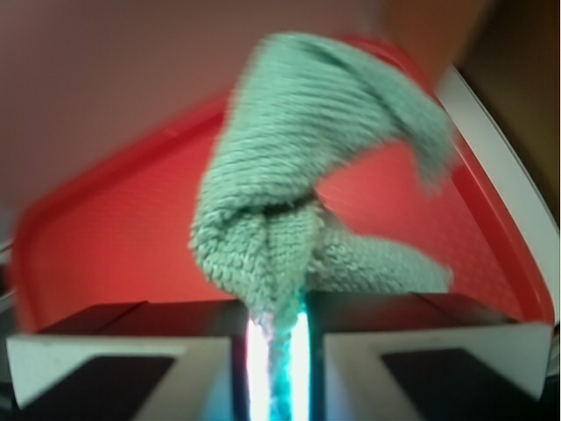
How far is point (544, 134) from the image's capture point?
0.19 m

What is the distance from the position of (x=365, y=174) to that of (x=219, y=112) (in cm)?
13.3

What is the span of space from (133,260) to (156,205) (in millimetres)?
51

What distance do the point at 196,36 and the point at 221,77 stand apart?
3.9 centimetres

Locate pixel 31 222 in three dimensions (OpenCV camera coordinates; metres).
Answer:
(-0.226, 0.007, 0.262)

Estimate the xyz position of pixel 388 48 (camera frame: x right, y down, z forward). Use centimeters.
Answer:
(10.1, -13.7, 23.0)

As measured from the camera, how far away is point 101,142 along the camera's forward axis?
0.824ft

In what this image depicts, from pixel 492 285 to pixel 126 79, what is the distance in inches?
12.37

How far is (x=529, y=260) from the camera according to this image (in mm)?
190

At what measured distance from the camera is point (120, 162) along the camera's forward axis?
25.5 cm

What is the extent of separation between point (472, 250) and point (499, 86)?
0.13m

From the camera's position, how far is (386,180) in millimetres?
225

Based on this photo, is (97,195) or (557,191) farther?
(97,195)

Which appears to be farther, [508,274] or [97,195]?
[97,195]

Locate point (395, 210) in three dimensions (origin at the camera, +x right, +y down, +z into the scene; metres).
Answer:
(0.100, -0.004, 0.221)

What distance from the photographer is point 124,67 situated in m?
0.20

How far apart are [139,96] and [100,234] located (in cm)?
12.6

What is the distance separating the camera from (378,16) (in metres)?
0.23

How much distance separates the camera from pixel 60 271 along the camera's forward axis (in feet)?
0.84

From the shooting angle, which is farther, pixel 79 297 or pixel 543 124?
pixel 79 297

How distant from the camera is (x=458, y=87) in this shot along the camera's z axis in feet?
0.76
